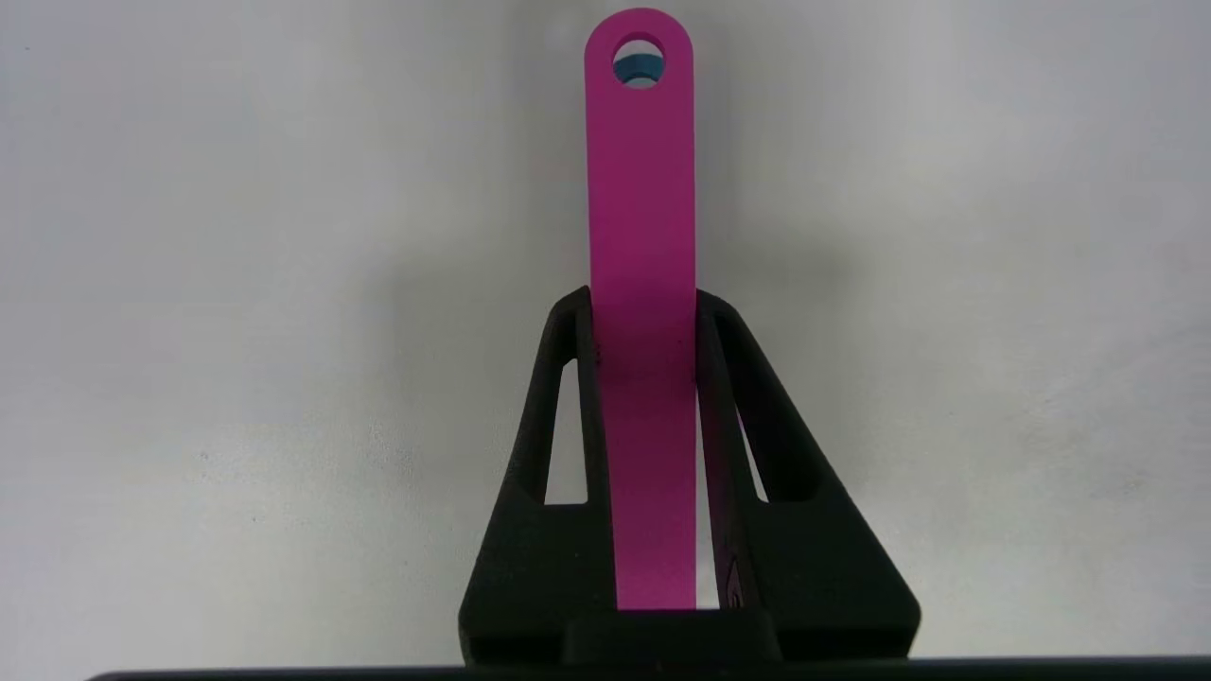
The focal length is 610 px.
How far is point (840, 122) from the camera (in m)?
0.131
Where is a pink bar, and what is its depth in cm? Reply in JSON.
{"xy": [641, 236], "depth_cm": 11.1}
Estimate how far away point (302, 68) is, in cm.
13.1
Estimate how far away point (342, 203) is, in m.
0.134
